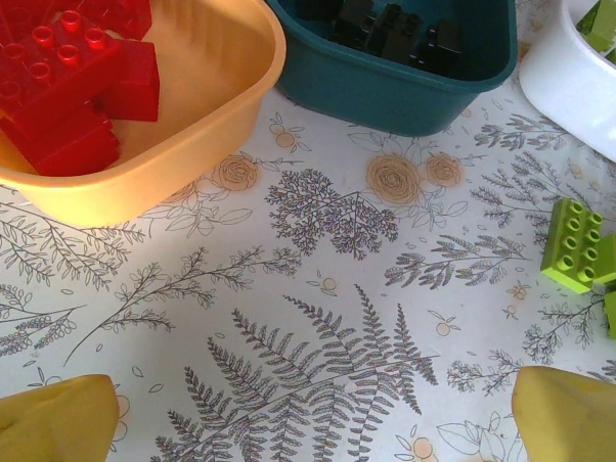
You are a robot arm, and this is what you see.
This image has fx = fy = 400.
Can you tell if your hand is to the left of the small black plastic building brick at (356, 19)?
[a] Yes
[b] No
[a]
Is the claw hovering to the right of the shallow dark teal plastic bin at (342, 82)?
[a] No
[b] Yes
[a]
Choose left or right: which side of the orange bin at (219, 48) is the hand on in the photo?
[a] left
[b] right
[b]
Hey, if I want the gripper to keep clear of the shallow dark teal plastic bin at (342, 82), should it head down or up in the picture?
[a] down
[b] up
[a]
